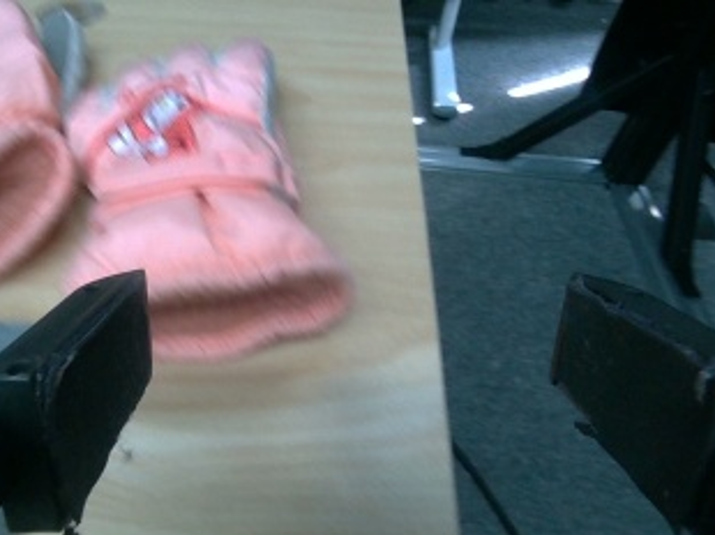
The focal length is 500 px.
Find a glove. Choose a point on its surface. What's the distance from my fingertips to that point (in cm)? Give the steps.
Where the fingertips would meet: at (341, 305), depth: about 11.2 cm
Glove: at (174, 139), depth: about 20.7 cm
Forward = object depth - fingertip depth = 20.7 - 11.2 = 9.5 cm
Right of the fingertips: about -6.1 cm
Down from the fingertips: about -6.3 cm
Total distance = sqrt(forward^2 + right^2 + down^2) = sqrt(9.5^2 + (-6.1)^2 + (-6.3)^2) = 12.9 cm
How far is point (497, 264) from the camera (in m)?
1.03
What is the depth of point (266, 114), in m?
0.23
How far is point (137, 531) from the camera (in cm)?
15.0
